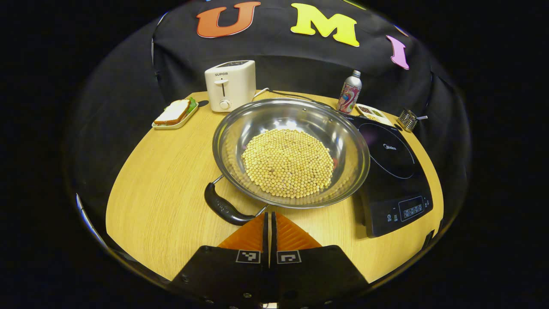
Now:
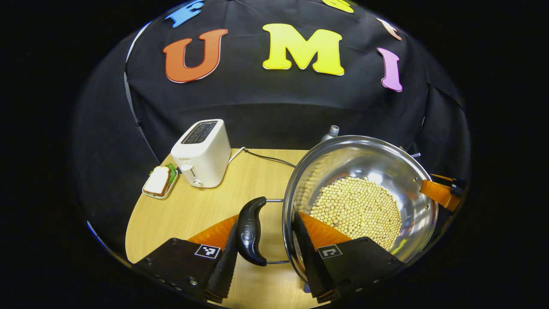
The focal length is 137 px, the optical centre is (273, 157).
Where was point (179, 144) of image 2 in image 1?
[213, 68]
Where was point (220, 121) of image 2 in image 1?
[251, 61]
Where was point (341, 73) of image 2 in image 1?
[357, 45]
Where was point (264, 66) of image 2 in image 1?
[291, 30]
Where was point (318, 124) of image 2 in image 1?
[337, 80]
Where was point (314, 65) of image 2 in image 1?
[334, 35]
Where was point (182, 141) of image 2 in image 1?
[216, 68]
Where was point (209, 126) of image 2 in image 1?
[241, 62]
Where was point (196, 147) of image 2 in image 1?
[234, 68]
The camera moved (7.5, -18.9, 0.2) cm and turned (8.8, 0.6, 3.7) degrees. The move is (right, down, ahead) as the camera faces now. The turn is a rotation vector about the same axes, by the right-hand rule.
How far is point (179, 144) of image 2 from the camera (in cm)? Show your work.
Match in image 1: (213, 68)
Lens distortion: too large to triangulate
Depth: about 32.8 cm
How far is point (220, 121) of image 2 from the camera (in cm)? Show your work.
Match in image 1: (251, 61)
Lens distortion: too large to triangulate
Depth: about 43.5 cm
